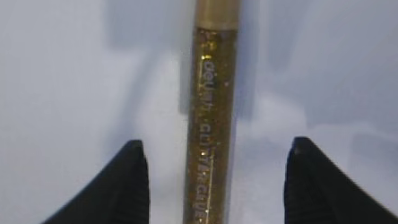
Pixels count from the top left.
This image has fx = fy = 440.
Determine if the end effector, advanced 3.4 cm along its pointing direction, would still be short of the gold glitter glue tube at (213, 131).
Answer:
No.
